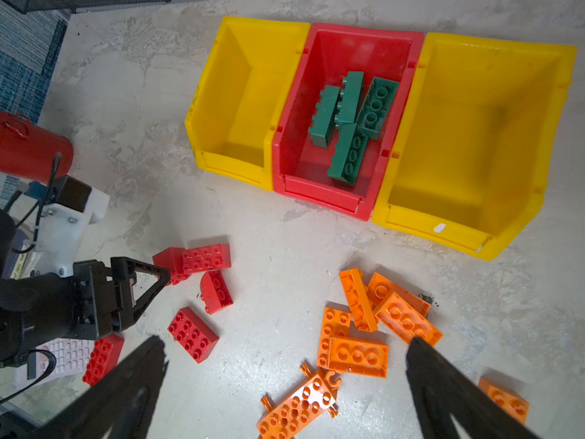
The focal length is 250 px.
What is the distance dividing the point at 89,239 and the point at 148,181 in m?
0.144

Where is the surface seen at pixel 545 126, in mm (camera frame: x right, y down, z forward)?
(210, -73, 211)

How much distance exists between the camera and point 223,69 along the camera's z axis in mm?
322

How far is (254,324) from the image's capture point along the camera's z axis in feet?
1.069

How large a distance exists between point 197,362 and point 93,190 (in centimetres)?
22.9

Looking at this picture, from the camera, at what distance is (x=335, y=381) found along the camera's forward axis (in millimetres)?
285

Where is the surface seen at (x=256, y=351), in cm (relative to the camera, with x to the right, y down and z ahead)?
(-4.7, 15.8, 32.0)

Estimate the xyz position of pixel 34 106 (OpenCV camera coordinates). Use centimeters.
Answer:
(-57.4, -23.6, 52.9)

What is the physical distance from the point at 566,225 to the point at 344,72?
289 mm

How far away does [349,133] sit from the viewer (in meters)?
0.293

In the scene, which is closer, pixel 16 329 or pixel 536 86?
pixel 16 329

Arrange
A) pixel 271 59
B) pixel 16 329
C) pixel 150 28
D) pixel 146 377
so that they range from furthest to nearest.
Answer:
pixel 150 28 > pixel 271 59 > pixel 16 329 > pixel 146 377

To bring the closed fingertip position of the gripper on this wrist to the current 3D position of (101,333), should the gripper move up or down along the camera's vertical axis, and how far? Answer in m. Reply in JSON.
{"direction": "down", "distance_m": 0.046}

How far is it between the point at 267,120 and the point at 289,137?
0.309ft

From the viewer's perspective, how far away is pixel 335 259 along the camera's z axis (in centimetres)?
31.3

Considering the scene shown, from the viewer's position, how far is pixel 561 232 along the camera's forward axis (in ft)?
0.865

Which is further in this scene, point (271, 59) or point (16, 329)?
point (271, 59)

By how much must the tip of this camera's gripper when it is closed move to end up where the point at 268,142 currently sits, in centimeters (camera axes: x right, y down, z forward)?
(-2.2, -12.8, 17.3)

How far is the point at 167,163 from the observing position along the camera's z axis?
1.298 ft

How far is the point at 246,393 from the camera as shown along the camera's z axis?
1.035 feet

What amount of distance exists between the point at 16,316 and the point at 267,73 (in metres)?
0.373

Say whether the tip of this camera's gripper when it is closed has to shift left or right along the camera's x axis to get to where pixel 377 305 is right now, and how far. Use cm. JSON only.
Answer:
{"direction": "right", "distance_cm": 10.0}

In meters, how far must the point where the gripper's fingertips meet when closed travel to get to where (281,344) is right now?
0.240

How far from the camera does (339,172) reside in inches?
11.24

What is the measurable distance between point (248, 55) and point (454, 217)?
334 mm

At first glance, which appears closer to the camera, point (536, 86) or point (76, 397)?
point (536, 86)

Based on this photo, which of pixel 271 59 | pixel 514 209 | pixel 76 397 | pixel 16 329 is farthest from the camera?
pixel 76 397
